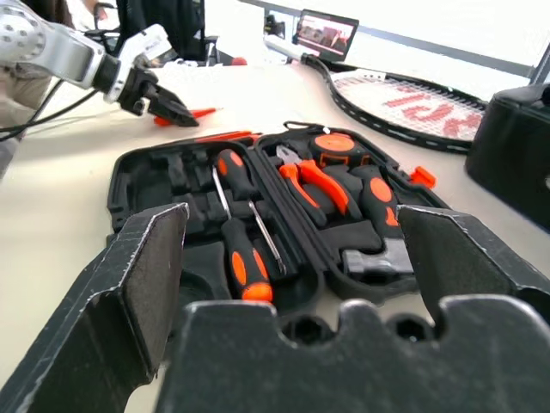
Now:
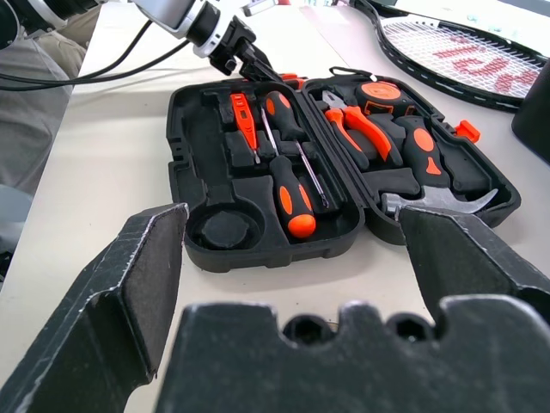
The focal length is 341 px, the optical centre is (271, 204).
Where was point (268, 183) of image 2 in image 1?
[219, 252]
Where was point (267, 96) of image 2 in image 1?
[219, 155]
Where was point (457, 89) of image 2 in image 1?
[409, 136]
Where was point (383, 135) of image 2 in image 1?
[340, 188]
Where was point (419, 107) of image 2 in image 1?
[374, 156]
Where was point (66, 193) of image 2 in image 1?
out of view
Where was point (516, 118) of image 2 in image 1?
[469, 159]
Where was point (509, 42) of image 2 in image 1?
[450, 90]
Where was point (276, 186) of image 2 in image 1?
[228, 252]
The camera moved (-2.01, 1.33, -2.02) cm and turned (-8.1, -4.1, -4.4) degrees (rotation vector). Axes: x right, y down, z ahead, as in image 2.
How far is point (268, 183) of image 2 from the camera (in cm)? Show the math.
Match in image 1: (219, 252)
Lens distortion: small
With the camera's turn undone = (219, 252) rotated by (8.1, 4.1, 4.4) degrees = (242, 200)
Disparity in x = 242 - 268 = -26 px
Pixels from centre = 242 - 271 = -29 px
Depth = (focal length · move right - pixels from centre · move ahead) / disparity = (341 · (-2.01) - (-29) · (-2.02)) / (-26) = (-685.41 - 58.58) / (-26) = -743.99 / (-26) = 28.6 cm
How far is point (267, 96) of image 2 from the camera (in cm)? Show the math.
Match in image 1: (219, 155)
Lens distortion: small
With the camera's turn undone = (219, 155) rotated by (8.1, 4.1, 4.4) degrees = (248, 102)
Disparity in x = 248 - 267 = -19 px
Pixels from centre = 248 - 271 = -23 px
Depth = (focal length · move right - pixels from centre · move ahead) / disparity = (341 · (-2.01) - (-23) · (-2.02)) / (-19) = (-685.41 - 46.46) / (-19) = -731.87 / (-19) = 38.5 cm
